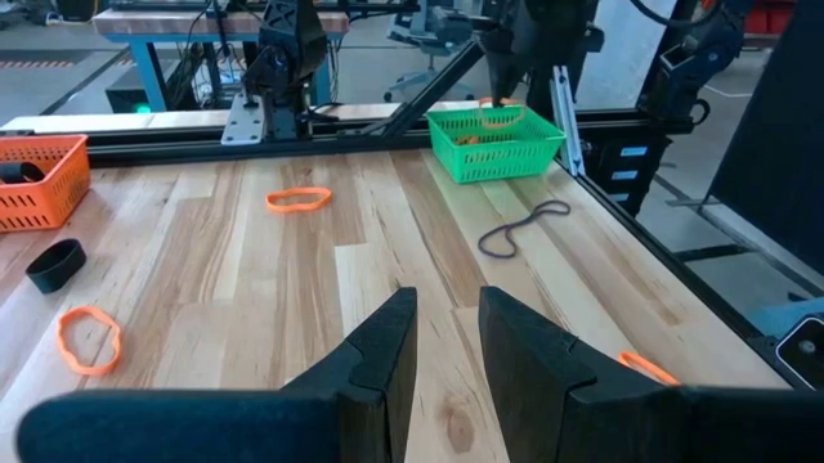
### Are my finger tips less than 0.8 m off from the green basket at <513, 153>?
yes

